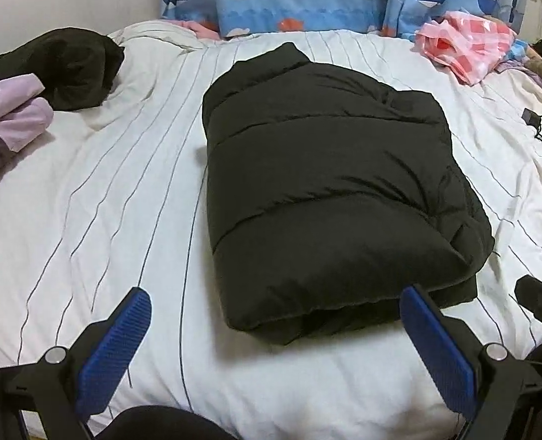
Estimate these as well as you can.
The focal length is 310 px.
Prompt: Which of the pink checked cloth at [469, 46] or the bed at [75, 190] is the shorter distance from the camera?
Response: The bed is closer to the camera.

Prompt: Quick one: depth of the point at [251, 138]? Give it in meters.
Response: I'd estimate 0.279 meters.

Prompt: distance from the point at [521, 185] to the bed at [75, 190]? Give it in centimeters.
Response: Roughly 73.6 centimeters in a straight line.

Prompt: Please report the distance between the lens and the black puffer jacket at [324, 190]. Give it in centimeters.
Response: The black puffer jacket at [324, 190] sits about 22.0 centimeters away.

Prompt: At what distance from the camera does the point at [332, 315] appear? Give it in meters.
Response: The point at [332, 315] sits about 0.242 meters away.

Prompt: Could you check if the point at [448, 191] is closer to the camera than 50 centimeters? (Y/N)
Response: Y

